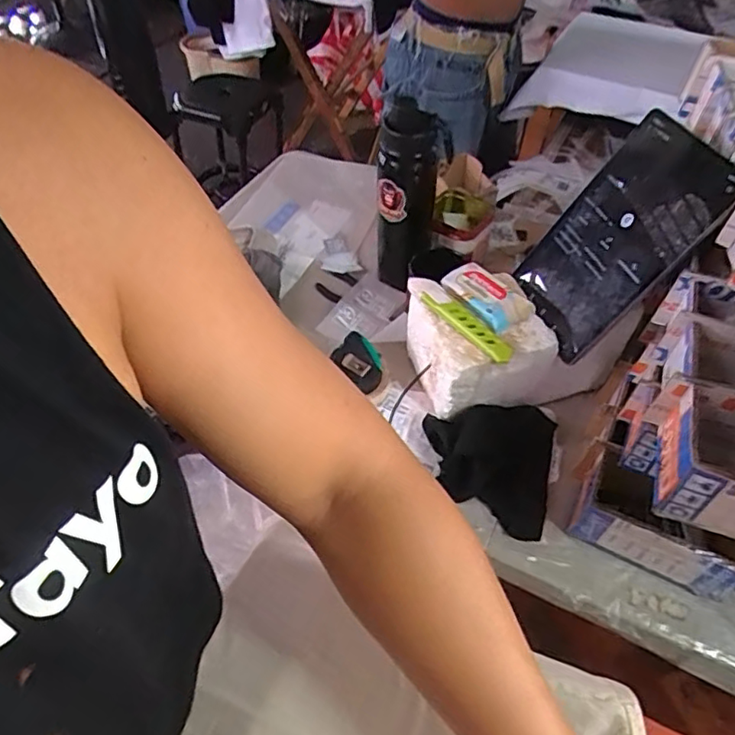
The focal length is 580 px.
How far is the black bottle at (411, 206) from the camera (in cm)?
77.5
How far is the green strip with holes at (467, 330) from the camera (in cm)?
67.1
